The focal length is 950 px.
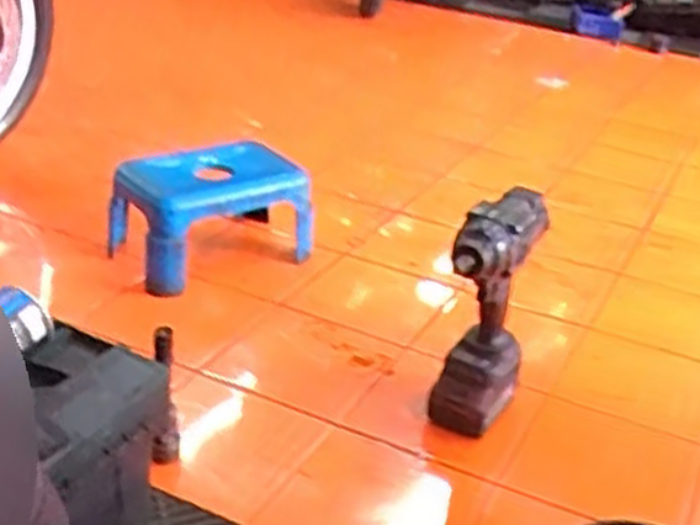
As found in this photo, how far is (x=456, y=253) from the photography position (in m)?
1.025

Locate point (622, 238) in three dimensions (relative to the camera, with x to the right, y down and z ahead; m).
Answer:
(0.499, -0.044, 1.719)

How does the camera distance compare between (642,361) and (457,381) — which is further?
(642,361)

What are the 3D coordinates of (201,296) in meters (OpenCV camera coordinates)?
(-0.228, 0.052, 1.463)

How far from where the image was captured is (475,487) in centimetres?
110.0

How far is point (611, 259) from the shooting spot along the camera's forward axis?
166.7 centimetres

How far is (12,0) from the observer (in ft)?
5.761

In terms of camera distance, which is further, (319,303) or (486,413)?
(319,303)

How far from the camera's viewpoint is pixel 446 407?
1142 millimetres

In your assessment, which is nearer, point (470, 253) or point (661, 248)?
point (470, 253)

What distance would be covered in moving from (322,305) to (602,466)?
22.68 inches

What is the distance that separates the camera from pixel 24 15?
69.74 inches

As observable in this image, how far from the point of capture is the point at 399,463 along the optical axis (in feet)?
3.656

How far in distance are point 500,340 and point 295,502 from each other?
12.41 inches

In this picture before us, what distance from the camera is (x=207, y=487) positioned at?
104.4 centimetres

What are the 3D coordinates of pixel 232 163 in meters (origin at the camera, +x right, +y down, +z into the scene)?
(-0.192, -0.162, 1.553)

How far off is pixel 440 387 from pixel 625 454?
283 millimetres

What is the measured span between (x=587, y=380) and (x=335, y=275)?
0.456 meters

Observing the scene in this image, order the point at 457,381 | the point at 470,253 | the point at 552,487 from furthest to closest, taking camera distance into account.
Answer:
the point at 552,487 → the point at 457,381 → the point at 470,253

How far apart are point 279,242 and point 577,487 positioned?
2.104ft

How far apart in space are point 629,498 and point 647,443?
93 mm

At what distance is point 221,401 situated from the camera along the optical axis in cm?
118.3

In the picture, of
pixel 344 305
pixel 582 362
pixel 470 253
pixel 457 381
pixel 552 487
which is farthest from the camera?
pixel 344 305
